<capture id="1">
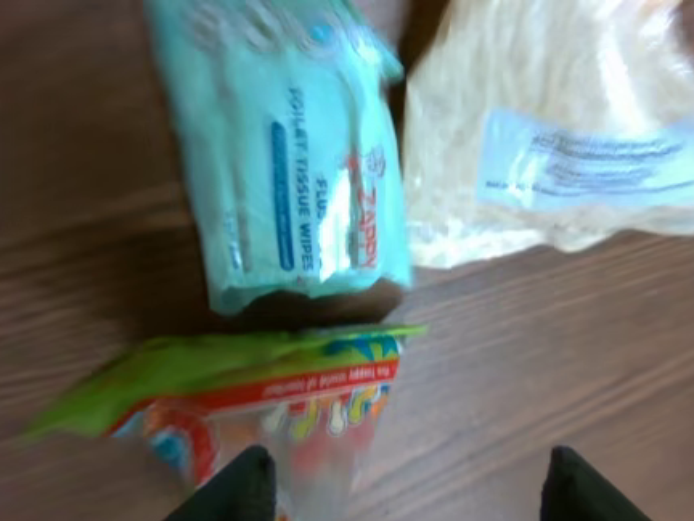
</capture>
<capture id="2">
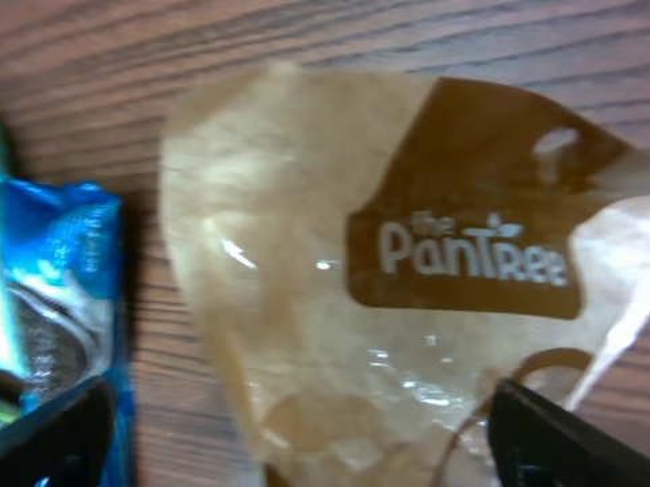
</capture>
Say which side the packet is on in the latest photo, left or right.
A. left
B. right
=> B. right
